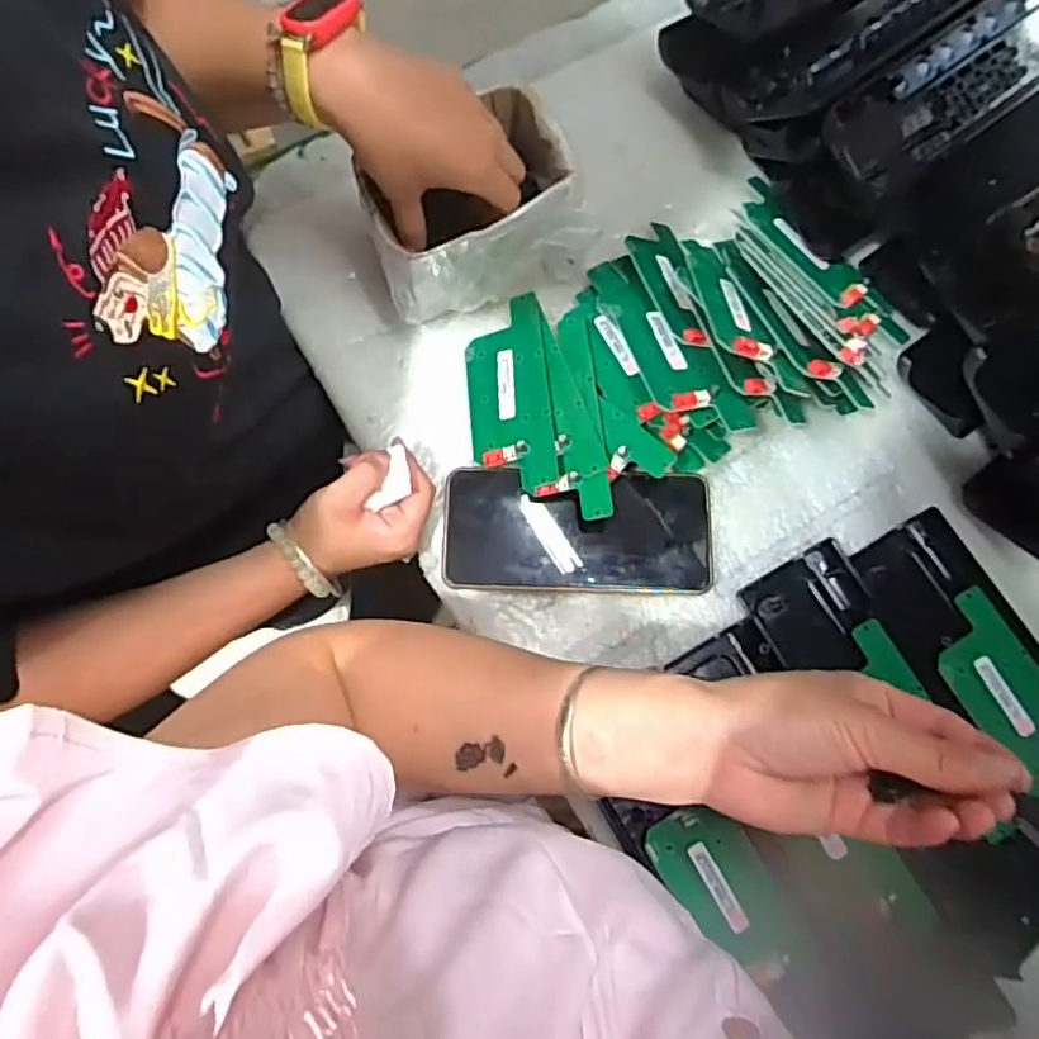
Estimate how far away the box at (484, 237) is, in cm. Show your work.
Edges: (370, 234), (573, 167)
Real size across the view ≈ 14.0 cm
Size in the image = √((573 - 370)² + (234 - 167)²) = 214 px
Focal length ≈ 740 px
Depth = focal length × real size / size in the image = 740 × 14.0 / 214 = 48.4 cm
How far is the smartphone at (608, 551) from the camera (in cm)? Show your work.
Edges: (444, 527), (710, 534)
Real size across the view ≈ 16.7 cm
Size in the image = √((710 - 444)² + (534 - 527)²) = 266 px
Depth = focal length × real size / size in the image = 740 × 16.7 / 266 = 46.5 cm
